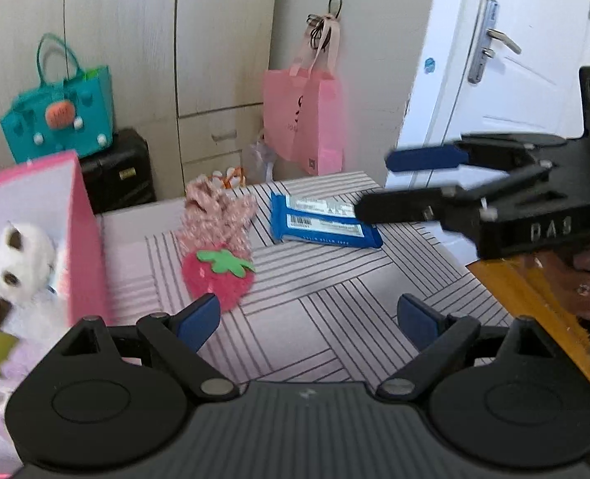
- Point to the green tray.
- no green tray in view
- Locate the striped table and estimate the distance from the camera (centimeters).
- (343, 301), 29.5 centimetres
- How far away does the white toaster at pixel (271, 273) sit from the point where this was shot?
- not in the image
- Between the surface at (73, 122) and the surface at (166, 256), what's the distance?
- 58.6 centimetres
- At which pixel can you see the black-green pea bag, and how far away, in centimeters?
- not found
